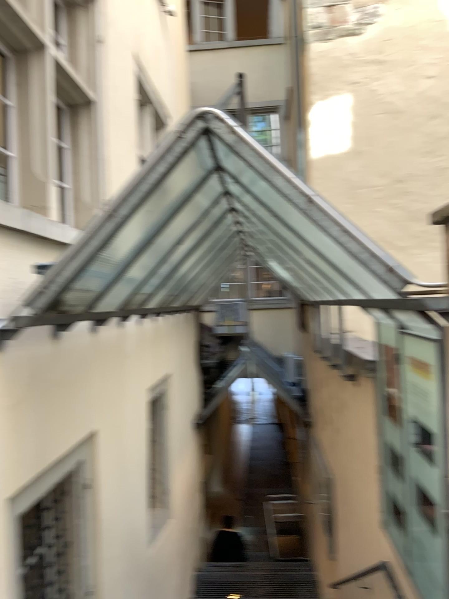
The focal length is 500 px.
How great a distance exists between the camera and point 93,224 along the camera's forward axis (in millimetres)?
2188

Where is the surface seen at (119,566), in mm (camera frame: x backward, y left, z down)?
(-3619, 766, 1936)

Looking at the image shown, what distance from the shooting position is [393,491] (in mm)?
2709

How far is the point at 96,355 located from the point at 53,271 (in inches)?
56.2

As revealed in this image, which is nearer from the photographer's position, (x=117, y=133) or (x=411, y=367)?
(x=411, y=367)

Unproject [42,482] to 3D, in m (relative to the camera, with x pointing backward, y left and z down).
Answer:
(-2.50, 0.91, 0.92)

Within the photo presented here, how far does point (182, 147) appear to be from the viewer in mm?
2100

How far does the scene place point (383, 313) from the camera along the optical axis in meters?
2.50

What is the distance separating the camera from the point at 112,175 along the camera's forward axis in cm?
396

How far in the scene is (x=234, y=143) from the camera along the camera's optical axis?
2.06 m

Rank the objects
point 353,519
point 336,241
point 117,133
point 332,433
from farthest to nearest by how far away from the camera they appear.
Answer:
point 332,433 > point 117,133 > point 353,519 > point 336,241

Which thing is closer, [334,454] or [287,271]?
[287,271]

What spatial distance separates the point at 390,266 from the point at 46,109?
87.3 inches

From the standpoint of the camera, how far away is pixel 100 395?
3.52m

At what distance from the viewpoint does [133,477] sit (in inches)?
155

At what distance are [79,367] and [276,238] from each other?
58.5 inches

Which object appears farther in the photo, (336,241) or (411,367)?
(411,367)

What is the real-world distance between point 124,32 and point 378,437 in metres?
3.91

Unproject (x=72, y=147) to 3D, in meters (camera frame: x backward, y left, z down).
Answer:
(-3.62, 1.10, -1.08)

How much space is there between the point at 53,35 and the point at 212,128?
6.06 feet

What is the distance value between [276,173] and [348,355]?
6.57ft

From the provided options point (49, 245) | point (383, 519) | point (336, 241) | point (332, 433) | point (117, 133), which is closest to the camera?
point (336, 241)

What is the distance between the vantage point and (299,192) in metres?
2.03
